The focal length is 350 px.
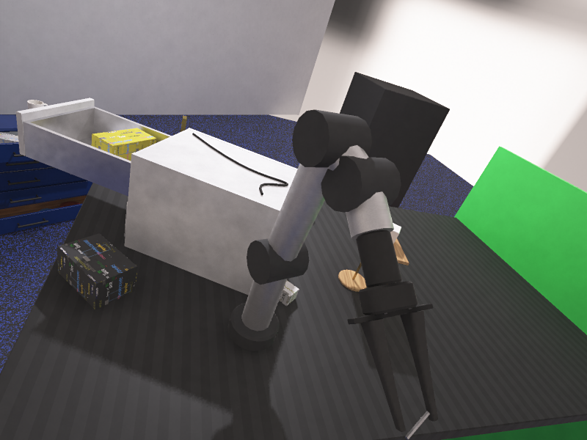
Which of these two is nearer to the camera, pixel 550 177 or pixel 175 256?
pixel 175 256

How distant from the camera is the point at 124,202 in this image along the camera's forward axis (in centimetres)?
90.0

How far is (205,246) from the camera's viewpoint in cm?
71.8

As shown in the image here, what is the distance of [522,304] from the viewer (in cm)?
108.1

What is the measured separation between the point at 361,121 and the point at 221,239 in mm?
378

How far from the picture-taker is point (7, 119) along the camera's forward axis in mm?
1703

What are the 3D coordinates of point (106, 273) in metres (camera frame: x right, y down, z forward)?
(-0.324, 0.094, 0.602)

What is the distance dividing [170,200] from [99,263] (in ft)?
0.556

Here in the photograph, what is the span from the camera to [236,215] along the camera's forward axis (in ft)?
2.195

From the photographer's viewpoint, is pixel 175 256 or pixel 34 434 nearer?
pixel 34 434

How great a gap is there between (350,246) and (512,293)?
0.561 metres

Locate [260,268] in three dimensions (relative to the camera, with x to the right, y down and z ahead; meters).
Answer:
(-0.054, 0.078, 0.557)

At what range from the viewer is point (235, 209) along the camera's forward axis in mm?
664

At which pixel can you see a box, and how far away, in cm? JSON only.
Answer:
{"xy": [96, 270], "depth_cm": 60.2}

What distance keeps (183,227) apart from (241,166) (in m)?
0.181

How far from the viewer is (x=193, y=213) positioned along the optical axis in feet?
2.258

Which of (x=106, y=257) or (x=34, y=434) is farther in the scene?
(x=106, y=257)

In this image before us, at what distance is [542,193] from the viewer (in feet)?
4.003
